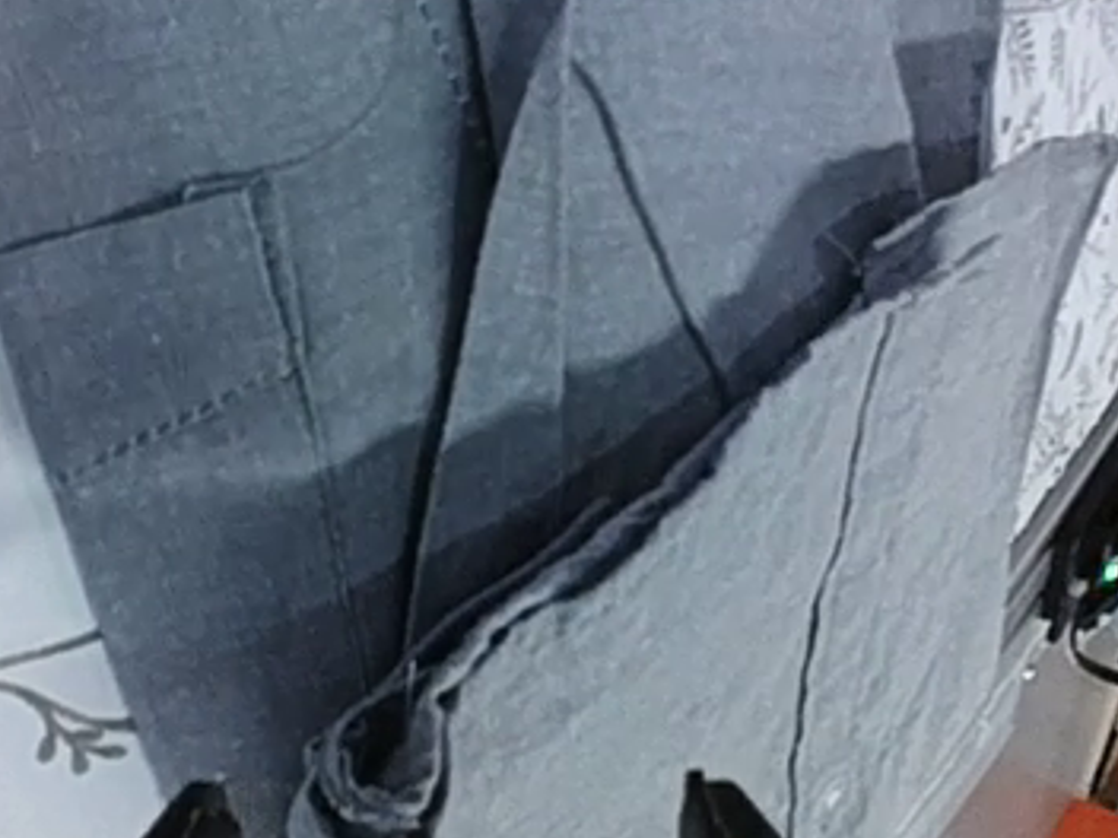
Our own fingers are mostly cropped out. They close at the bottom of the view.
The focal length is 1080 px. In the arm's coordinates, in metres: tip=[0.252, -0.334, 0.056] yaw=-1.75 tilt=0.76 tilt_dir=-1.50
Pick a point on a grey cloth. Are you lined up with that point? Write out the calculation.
Grey cloth: pixel (420, 26)
Going straight down, the gripper lands at: (205, 626)
Offset right in the picture ≈ 0.031 m
Offset up in the picture ≈ 0.071 m
Picture right, in the arm's axes = (cos(yaw), sin(yaw)) = (cos(-1.75), sin(-1.75)) = (-0.178, -0.984)
Picture up, in the arm's axes = (-sin(yaw), cos(yaw)) = (0.984, -0.178)
Move = offset right × picture right + offset up × picture up = 0.031 × (-0.178, -0.984) + 0.071 × (0.984, -0.178) = (0.064, -0.043) m
New position = tip + move = (0.252, -0.334) + (0.064, -0.043) = (0.316, -0.377) m
Distance to move = √(0.064² + (-0.043)²) = 0.077 m
Lined up (within 0.02 m)? 0.077 ≥ 0.02, so no
